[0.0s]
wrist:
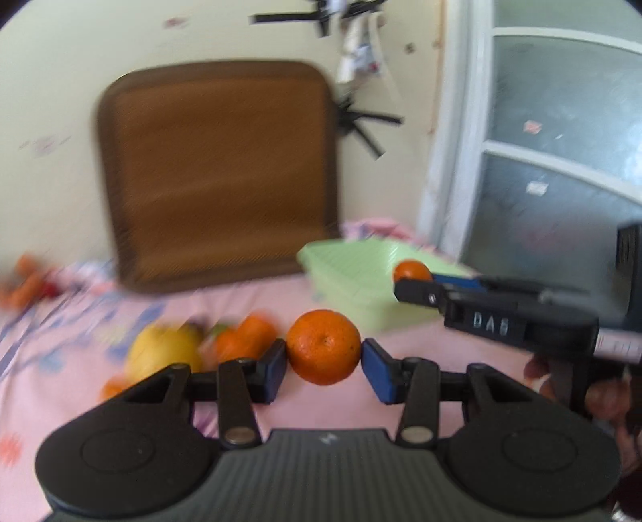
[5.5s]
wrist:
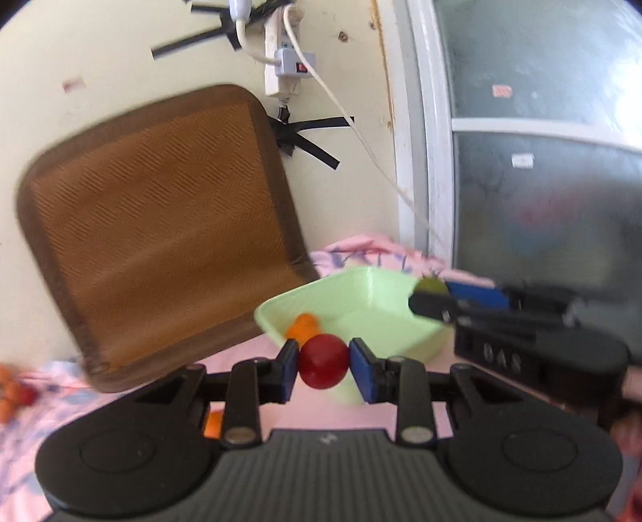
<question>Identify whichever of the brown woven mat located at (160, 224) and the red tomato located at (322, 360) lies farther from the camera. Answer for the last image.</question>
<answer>brown woven mat</answer>
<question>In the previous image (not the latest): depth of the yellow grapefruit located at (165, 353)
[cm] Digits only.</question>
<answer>18.4</answer>
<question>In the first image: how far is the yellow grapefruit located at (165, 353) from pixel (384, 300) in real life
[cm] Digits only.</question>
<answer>19.5</answer>
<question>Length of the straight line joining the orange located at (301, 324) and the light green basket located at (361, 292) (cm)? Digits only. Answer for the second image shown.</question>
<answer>11.3</answer>
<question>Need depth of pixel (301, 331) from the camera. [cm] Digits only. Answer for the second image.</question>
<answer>29.7</answer>
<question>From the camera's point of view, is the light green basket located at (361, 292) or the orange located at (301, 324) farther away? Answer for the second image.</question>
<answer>light green basket</answer>
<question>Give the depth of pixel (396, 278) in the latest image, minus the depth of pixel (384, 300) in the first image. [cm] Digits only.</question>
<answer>8.4</answer>
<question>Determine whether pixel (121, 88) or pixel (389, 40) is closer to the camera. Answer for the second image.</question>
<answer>pixel (121, 88)</answer>
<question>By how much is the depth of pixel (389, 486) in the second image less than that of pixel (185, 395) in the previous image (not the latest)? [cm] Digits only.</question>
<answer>3.5</answer>
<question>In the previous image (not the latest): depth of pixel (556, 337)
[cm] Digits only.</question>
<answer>10.6</answer>
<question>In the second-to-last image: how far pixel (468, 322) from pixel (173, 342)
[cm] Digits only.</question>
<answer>19.2</answer>
